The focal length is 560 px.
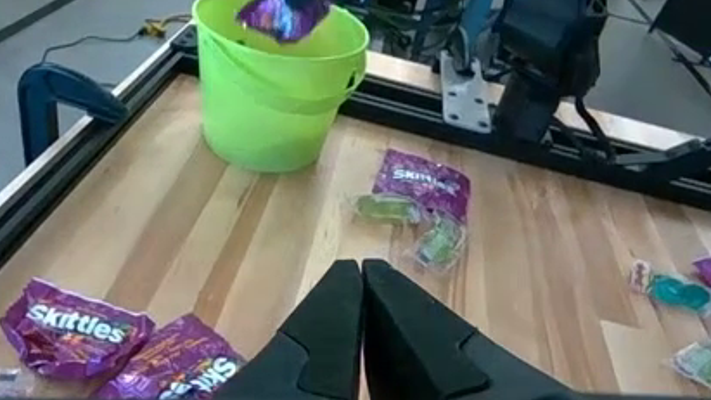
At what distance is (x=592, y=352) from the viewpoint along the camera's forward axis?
0.40m

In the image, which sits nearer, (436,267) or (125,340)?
(125,340)

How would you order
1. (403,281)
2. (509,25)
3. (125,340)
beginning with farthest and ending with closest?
(509,25), (125,340), (403,281)

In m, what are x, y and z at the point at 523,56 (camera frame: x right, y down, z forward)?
(0.159, -0.138, 0.546)

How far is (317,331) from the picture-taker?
0.243 feet

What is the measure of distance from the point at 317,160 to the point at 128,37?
237.6 centimetres

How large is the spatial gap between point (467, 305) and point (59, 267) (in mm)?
281

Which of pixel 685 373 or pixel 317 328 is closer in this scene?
pixel 317 328

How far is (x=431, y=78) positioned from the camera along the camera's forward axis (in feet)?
2.29

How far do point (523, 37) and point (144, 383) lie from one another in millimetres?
436

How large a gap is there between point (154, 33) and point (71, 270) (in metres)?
2.52

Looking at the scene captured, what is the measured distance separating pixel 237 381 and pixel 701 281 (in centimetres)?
53.8

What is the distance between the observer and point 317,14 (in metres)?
0.42

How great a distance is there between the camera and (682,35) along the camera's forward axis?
387.4 cm

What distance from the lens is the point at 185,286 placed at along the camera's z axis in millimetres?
364

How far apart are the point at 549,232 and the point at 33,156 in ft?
1.55

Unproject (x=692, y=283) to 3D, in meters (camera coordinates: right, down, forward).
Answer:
(0.280, 0.069, 0.488)

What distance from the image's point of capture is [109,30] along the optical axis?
2.54m

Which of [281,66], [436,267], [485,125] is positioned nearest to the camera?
[281,66]

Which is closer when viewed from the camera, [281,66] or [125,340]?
[125,340]

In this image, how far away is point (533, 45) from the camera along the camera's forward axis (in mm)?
524

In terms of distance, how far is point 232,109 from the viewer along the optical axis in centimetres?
44.1

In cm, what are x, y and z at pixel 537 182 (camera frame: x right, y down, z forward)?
(17.8, -1.7, 56.8)
